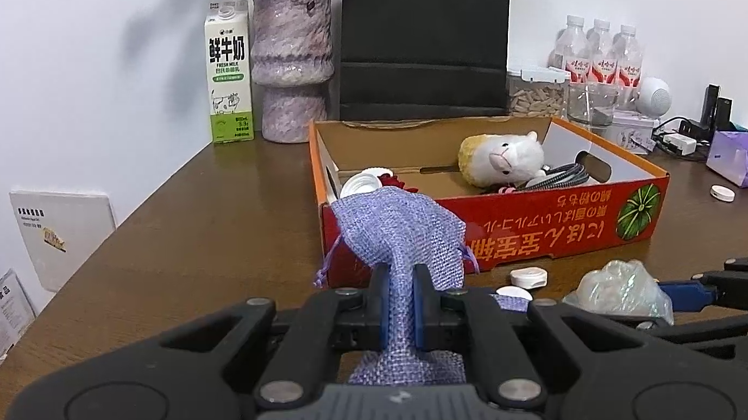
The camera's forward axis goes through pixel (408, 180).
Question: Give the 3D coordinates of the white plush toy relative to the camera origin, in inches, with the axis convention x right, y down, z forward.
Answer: (3.5, -0.6, 16.1)

